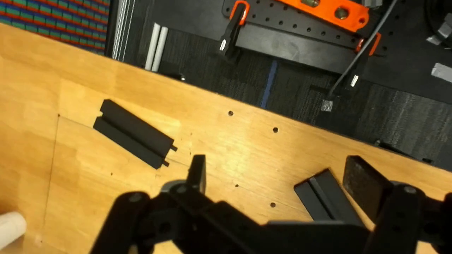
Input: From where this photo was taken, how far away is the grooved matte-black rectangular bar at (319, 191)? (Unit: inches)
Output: It's about 15.7 inches away.
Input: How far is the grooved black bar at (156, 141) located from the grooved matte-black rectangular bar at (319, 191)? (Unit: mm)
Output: Around 293 millimetres.
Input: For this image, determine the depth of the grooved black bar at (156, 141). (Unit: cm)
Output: It's roughly 47.7 centimetres from the lens.
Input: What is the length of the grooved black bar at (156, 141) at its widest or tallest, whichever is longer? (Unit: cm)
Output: That's around 15.8 centimetres.
